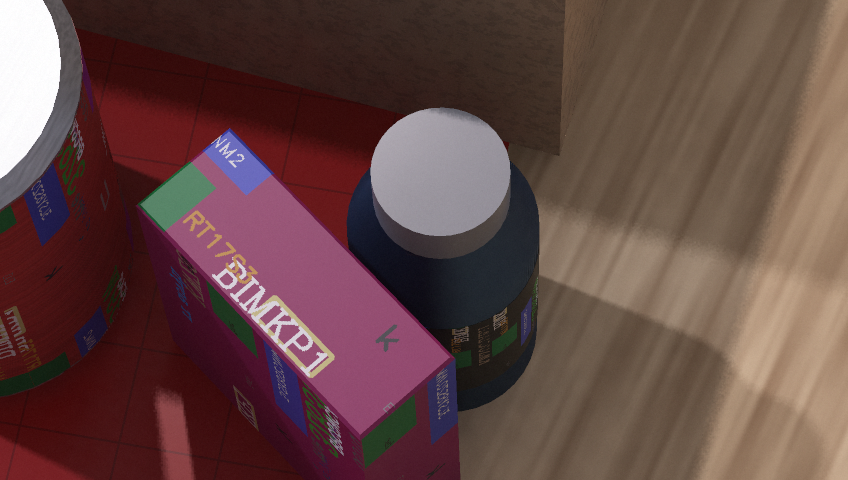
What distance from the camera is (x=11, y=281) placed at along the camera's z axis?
702mm

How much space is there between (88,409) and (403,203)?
0.408 feet

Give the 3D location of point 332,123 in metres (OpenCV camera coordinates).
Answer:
(-0.023, -0.029, 0.791)

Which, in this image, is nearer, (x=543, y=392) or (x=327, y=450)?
(x=327, y=450)

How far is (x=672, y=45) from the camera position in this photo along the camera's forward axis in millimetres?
797

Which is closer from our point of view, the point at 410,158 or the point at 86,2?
the point at 410,158

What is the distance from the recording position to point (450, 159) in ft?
2.237

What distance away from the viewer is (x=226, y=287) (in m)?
0.683

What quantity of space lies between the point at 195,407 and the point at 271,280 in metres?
0.089

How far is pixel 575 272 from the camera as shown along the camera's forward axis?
30.50 inches

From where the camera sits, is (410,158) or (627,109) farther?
(627,109)

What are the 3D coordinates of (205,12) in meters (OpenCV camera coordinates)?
(-0.053, -0.055, 0.770)

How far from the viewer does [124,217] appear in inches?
29.76

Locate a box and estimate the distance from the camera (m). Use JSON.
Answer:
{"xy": [297, 325], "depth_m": 0.679}

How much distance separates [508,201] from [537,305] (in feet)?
0.221

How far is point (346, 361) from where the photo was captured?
2.217 feet

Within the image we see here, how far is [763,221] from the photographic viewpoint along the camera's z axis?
2.554 ft

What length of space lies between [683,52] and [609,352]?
0.270 ft
